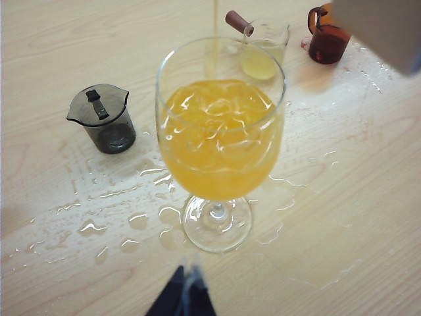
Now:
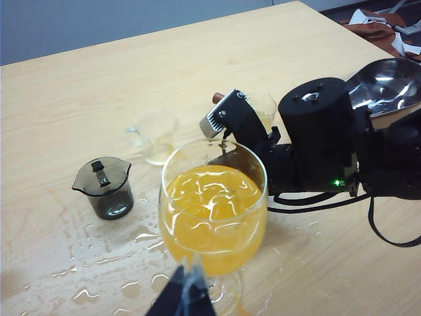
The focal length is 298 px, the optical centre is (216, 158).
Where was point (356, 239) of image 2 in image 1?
[374, 168]
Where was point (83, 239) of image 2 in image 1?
[85, 174]
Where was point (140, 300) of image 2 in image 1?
[148, 231]
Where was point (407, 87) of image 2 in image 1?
out of view
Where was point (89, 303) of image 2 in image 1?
[95, 235]
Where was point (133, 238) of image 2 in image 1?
[138, 172]
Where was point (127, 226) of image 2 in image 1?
[131, 160]
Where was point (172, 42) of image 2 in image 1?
out of view
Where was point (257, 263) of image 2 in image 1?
[268, 194]
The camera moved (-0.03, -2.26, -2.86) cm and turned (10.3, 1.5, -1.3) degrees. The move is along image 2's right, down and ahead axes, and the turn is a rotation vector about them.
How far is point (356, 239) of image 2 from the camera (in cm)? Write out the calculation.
In image 1: (374, 168)
Lens distortion: small
Without the rotation = (374, 168) rotated by (-10.3, -1.5, 1.3) degrees = (367, 226)
Parallax in y = 226 - 239 = -13 px
Pixels from centre = 226 - 158 = 68 px
Depth = (focal length × move down - pixels from centre × move ahead) / parallax = (298 × (-2.26) - 68 × (-2.86)) / (-13) = (-673.48 - (-194.48)) / (-13) = -479 / (-13) = 36.8 cm
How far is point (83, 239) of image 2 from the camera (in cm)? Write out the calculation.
In image 1: (85, 174)
Lens distortion: small
Without the rotation = (85, 174) rotated by (-10.3, -1.5, 1.3) degrees = (71, 226)
Parallax in y = 226 - 239 = -13 px
Pixels from centre = 226 - 158 = 68 px
Depth = (focal length × move down - pixels from centre × move ahead) / parallax = (298 × (-2.26) - 68 × (-2.86)) / (-13) = (-673.48 - (-194.48)) / (-13) = -479 / (-13) = 36.8 cm
